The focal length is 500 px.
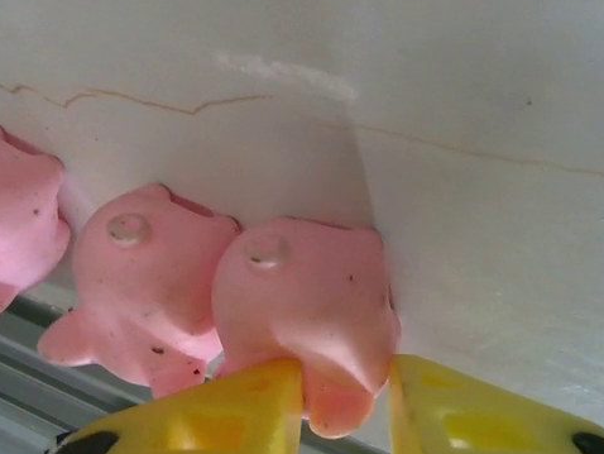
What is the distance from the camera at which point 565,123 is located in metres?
0.066

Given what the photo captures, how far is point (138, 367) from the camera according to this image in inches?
3.96

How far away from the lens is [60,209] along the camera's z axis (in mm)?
122

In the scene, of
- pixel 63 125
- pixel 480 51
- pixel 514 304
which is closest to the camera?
pixel 480 51

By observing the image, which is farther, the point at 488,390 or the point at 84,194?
the point at 84,194

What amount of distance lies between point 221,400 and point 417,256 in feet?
0.134

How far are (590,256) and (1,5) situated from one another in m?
0.114

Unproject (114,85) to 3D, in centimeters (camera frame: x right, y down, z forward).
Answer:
(-3.5, -2.7, 9.5)

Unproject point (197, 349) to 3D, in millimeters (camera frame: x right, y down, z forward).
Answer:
(-19, 23, 96)

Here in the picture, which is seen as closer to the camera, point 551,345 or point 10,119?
point 551,345

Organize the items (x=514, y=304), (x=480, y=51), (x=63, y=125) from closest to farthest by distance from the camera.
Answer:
(x=480, y=51), (x=514, y=304), (x=63, y=125)

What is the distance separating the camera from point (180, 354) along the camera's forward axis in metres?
0.096

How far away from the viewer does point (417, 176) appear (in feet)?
0.263

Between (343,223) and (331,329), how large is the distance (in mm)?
21

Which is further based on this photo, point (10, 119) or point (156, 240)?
point (10, 119)

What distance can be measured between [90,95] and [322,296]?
6.1cm

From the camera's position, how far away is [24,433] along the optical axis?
224 millimetres

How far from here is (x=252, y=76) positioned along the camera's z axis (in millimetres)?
82

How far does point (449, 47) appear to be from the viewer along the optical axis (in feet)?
0.219

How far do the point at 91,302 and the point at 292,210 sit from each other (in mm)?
40

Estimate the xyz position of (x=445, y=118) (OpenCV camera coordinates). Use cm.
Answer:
(2.2, -1.6, 7.3)

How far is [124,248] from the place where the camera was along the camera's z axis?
0.090 m
